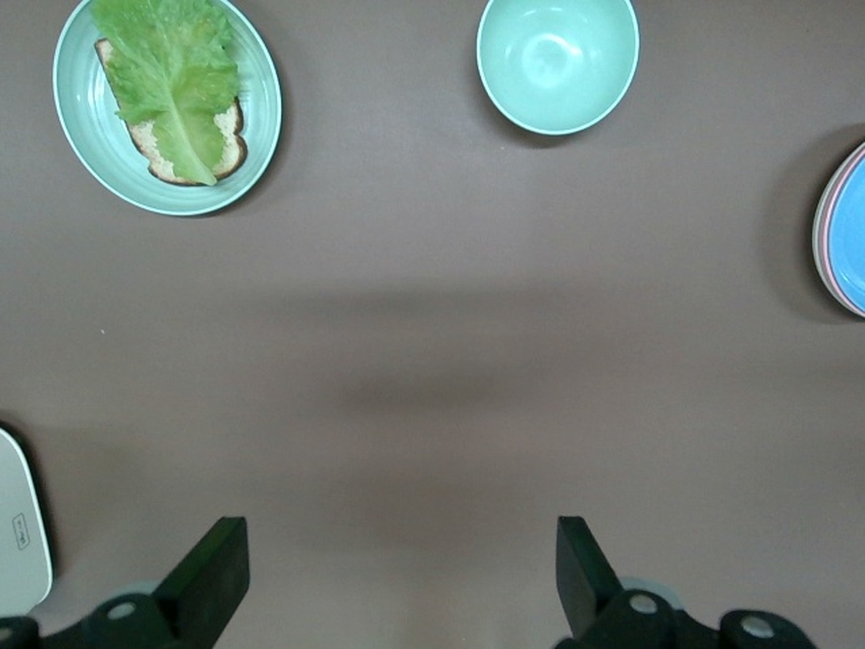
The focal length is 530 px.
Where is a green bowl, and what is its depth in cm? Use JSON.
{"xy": [557, 60], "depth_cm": 47.0}
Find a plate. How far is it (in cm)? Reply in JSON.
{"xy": [97, 134], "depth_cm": 48.0}
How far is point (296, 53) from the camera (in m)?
0.478
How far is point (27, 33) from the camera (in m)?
0.471
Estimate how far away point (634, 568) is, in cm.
61.0
